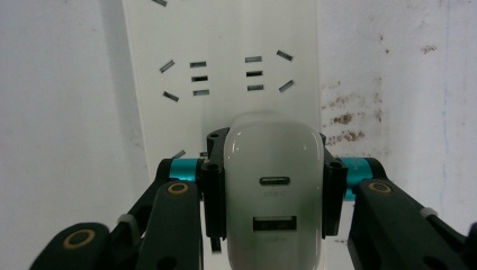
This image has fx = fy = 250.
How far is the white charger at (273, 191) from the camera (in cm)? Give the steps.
Real size ≈ 3.1 cm
Endpoints: (225, 191), (321, 191)
Size in the image = 321 − 225 = 96 px
Depth = focal length × real size / size in the image = 250 × 3.1 / 96 = 8.1 cm
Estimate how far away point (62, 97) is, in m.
0.140
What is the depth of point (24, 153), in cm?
14.6
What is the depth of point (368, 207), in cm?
6.4
